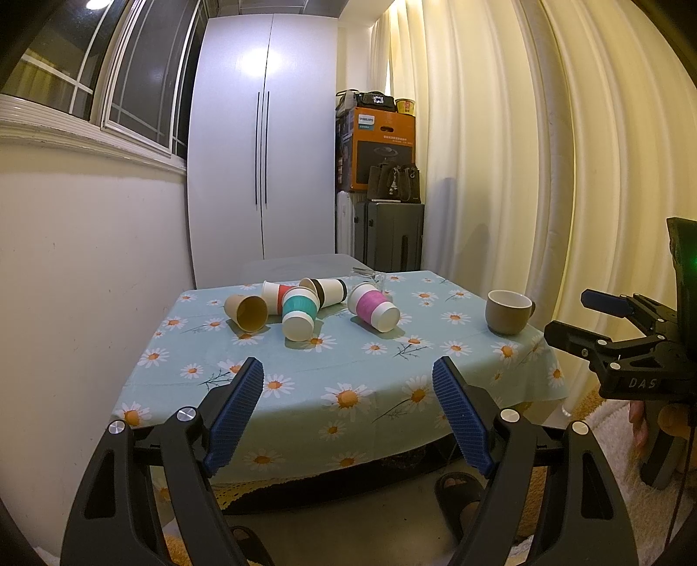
Relative to the camera, pixel <424, 244> sits at a depth of 144 centimetres.
Pixel <428, 306> appears at a camera distance of 61 centimetres.
Pixel <390, 235> has a depth from the camera of 142 centimetres.
Of pixel <351, 335> and pixel <183, 114>, the lower depth value goes to pixel <351, 335>.
Pixel <164, 276> has a depth from the camera of 114 centimetres.
Looking through the camera, pixel <399, 219> is about 140 centimetres away.
The direct distance between pixel <164, 276> and pixel <390, 235> works out to 121 centimetres.
The 3D distance between pixel <424, 244> and pixel <399, 219> comes to 20 centimetres.
